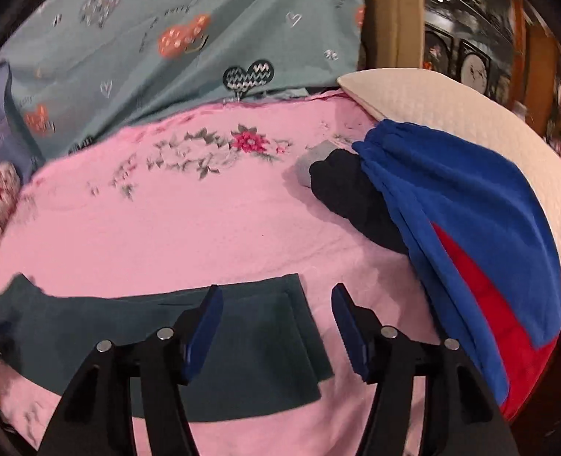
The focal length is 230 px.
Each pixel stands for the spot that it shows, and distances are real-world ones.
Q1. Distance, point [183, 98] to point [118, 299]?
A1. 54.4 cm

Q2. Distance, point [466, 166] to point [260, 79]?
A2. 54.4 cm

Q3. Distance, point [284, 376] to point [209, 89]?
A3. 64.8 cm

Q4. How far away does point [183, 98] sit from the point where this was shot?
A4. 50.7 cm

